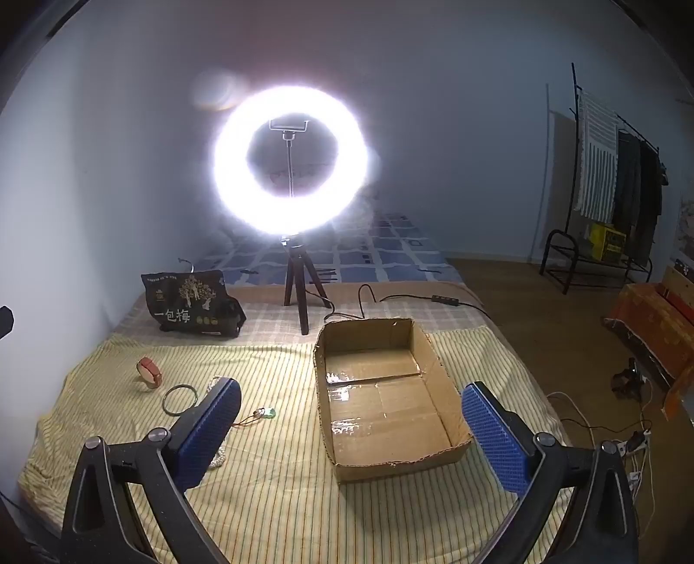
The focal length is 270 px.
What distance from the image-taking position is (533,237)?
5.802 ft

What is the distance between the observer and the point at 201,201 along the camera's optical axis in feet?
3.222

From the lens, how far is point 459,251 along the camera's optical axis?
73.86 inches

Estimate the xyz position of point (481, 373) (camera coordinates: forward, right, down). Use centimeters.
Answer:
(41.5, 23.2, 12.7)

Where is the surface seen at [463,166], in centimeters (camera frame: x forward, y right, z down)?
(155.1, 78.3, -93.1)

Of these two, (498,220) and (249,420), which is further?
(498,220)

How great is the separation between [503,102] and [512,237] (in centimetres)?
107.7

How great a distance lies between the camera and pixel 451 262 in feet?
6.019

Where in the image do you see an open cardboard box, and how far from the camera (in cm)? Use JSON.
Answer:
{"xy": [385, 399], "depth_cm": 38.0}

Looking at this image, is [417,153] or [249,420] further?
[417,153]

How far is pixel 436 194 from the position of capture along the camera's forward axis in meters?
1.661

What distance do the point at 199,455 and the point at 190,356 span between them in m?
0.480

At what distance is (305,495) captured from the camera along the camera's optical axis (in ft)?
0.826

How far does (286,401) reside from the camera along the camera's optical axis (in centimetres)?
38.4

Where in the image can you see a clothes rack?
(576, 137)

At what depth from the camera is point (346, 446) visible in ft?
1.019

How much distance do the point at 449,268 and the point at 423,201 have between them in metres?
1.007

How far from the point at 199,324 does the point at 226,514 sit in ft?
1.294

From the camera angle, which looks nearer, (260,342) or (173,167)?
(260,342)
